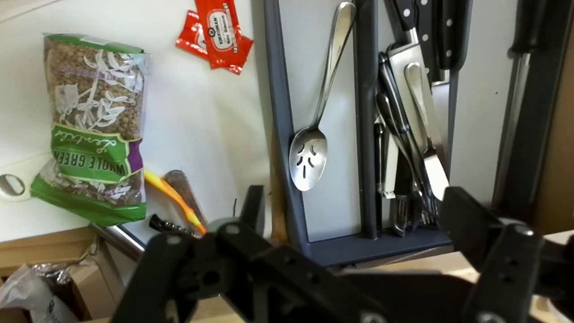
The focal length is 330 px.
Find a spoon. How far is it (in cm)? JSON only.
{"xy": [308, 157], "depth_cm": 41.8}
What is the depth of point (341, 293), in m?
0.08
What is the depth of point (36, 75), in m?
0.37
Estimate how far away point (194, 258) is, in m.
0.11
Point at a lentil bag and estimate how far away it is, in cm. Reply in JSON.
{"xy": [97, 130], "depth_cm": 34.4}
